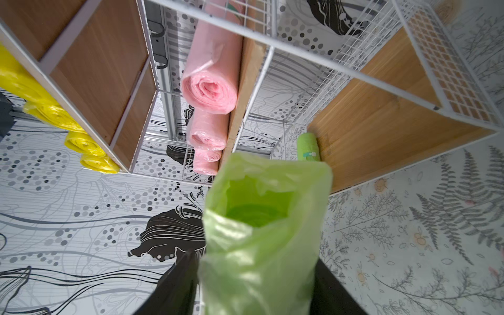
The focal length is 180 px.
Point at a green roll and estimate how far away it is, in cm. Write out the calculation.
Location: (308, 153)
Edge pixels: (297, 148), (318, 146)
Size in pixels = √((318 - 297)² + (148 - 146)²) = 21 px
Real size ≈ 4.7 cm
Distance = focal length · real size / size in pixels = 180 · 4.7 / 21 = 40.3 cm
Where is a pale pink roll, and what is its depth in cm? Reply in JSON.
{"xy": [207, 127], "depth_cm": 20.3}
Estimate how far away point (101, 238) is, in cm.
55.1
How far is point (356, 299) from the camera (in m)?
0.296
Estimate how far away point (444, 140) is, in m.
0.205
